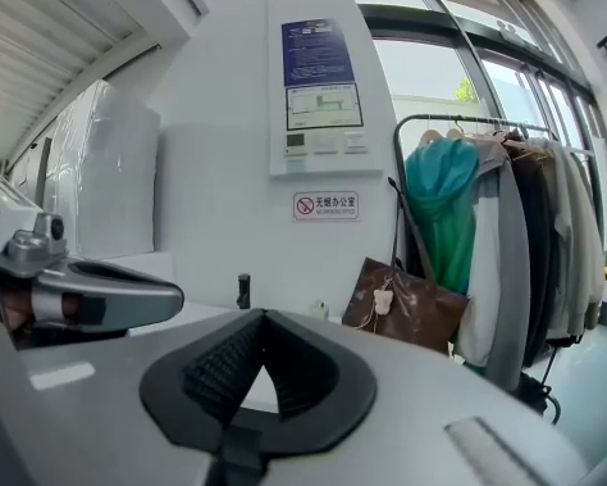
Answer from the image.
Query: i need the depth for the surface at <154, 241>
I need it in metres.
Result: about 0.751 metres
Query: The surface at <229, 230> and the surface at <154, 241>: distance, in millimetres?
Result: about 409 millimetres
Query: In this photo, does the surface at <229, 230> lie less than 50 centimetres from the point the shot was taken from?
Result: no
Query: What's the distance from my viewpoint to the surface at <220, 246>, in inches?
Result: about 29.3 inches
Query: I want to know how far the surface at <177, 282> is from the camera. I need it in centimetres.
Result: about 75.7 centimetres
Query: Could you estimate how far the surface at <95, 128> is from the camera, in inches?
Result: about 13.6 inches
